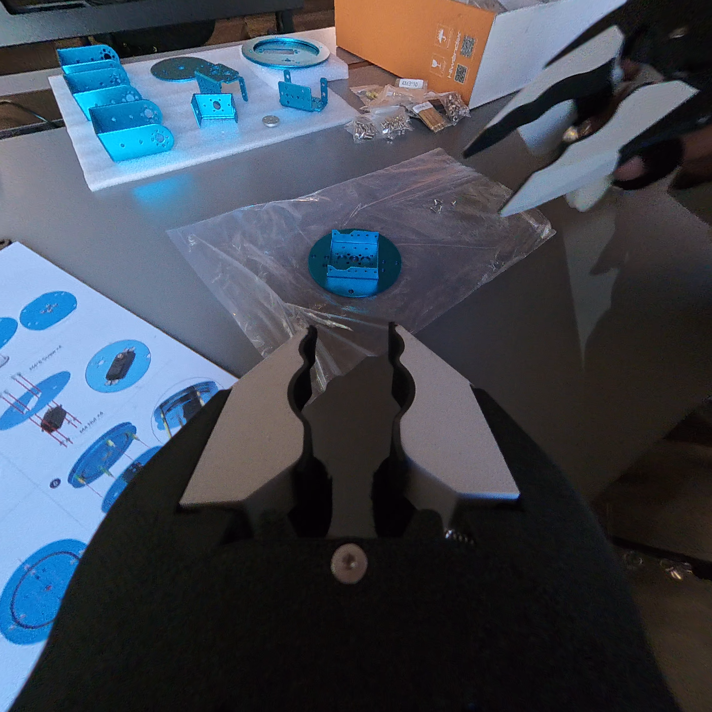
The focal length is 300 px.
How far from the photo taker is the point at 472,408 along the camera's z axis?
87 millimetres

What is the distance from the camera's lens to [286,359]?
0.108 meters

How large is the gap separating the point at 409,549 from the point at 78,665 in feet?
0.165

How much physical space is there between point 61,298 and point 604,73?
0.410 m

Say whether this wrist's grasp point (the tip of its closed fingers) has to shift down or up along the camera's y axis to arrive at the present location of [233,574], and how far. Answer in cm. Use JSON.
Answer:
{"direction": "down", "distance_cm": 5.0}

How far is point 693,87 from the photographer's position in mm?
160

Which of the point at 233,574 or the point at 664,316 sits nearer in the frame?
the point at 233,574

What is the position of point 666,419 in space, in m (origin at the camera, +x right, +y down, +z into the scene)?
(0.204, 0.042, 0.196)

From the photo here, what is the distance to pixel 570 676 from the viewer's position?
0.128ft

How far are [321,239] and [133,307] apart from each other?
0.159 metres

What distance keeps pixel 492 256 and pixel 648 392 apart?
15.1 cm

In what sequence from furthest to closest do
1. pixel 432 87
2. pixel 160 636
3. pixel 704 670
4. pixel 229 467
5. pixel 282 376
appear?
1. pixel 432 87
2. pixel 704 670
3. pixel 282 376
4. pixel 229 467
5. pixel 160 636

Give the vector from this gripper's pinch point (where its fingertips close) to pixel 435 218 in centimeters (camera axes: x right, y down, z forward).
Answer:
(7.7, -11.9, 13.6)

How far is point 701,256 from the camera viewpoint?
0.899ft

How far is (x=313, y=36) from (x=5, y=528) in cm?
74.1

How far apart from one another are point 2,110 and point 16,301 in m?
0.336

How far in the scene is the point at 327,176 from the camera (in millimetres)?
317

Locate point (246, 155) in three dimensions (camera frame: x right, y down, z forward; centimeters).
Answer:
(-12.1, -22.2, 33.0)

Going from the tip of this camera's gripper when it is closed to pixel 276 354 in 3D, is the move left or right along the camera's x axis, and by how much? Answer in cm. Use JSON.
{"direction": "left", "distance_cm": 2.9}

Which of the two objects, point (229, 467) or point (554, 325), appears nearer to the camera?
point (229, 467)

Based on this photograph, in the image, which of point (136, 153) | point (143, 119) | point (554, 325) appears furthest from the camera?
point (143, 119)

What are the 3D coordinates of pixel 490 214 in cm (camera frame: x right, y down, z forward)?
(13.2, -14.0, 29.4)

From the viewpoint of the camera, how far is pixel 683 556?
146 mm

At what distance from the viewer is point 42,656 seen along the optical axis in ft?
0.156

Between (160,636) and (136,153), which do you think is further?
(136,153)

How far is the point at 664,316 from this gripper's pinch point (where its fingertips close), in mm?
261

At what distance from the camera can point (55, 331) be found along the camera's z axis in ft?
0.698
